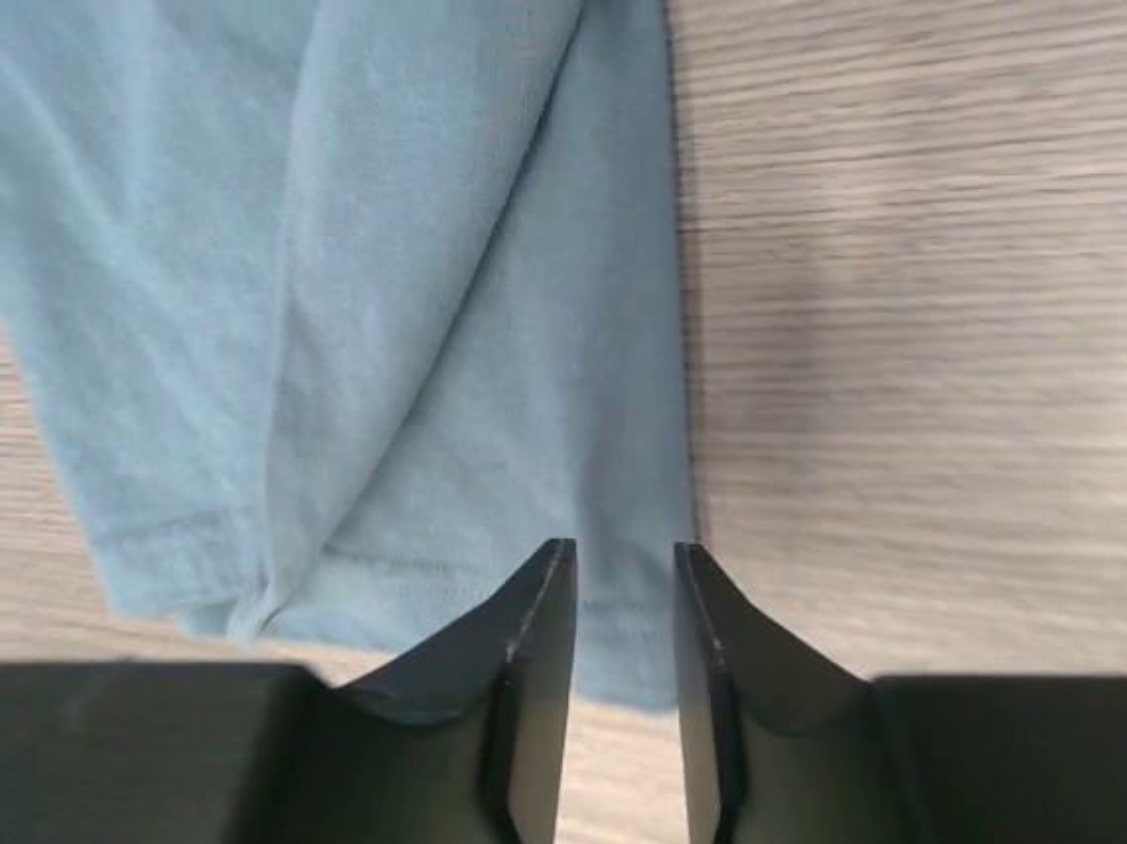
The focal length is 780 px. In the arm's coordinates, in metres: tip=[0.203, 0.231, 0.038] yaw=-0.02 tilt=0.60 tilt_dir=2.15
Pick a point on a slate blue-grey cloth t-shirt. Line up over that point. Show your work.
Slate blue-grey cloth t-shirt: pixel (340, 284)
Where the gripper would land: (665, 511)
Gap right in the picture ≈ -0.072 m
Gap up in the picture ≈ 0.047 m
Picture right, in the arm's axes = (cos(yaw), sin(yaw)) = (cos(-0.02), sin(-0.02)) = (1.000, -0.020)
Picture up, in the arm's axes = (-sin(yaw), cos(yaw)) = (0.020, 1.000)
Move = gap right · picture right + gap up · picture up = -0.072 · (1.000, -0.020) + 0.047 · (0.020, 1.000) = (-0.071, 0.048) m
New position = tip + move = (0.203, 0.231) + (-0.071, 0.048) = (0.132, 0.279) m
Length of the move = √((-0.071)² + 0.048²) = 0.086 m
Already lined up (within 0.02 m)? 0.086 ≥ 0.02, so no
